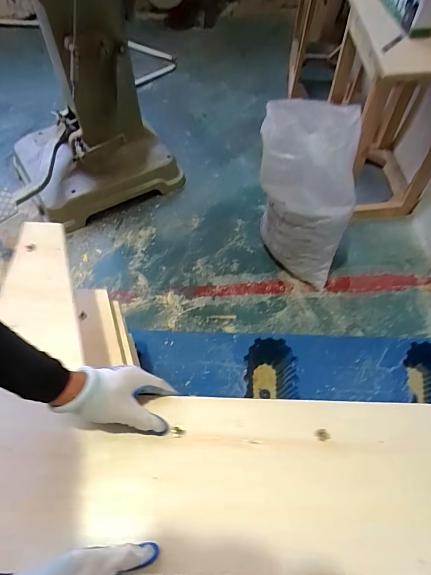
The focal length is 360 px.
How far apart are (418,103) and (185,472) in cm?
148.6

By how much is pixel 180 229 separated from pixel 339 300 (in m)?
0.615

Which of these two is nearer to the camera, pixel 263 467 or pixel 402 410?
pixel 263 467

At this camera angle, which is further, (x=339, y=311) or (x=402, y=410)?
(x=339, y=311)

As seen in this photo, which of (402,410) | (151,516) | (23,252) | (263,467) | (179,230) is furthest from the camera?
(179,230)

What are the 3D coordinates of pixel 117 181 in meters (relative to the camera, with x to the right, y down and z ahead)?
(-0.355, -0.363, 1.377)

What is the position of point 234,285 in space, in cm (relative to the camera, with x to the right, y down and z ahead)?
(6.2, 0.6, 122.7)

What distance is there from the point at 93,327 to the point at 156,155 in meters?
0.910

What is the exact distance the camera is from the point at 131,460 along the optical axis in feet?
1.430

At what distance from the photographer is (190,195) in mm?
1432

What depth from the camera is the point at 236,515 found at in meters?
0.410

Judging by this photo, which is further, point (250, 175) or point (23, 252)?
point (250, 175)

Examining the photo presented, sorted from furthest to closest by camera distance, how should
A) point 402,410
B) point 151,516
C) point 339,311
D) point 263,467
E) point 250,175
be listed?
point 250,175 > point 339,311 > point 402,410 > point 263,467 > point 151,516

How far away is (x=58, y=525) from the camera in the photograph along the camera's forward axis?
382mm

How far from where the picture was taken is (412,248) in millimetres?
1327

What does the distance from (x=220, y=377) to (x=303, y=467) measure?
0.454 meters

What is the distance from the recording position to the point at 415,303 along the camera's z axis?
47.21 inches

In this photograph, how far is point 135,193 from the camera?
141.4 centimetres

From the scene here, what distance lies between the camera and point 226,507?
0.414 m

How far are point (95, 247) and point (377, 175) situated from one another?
45.37 inches

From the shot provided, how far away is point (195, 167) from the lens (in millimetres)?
1496

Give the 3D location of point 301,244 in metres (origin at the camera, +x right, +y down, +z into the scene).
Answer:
(0.253, -0.115, 1.115)

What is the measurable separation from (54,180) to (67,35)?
425mm
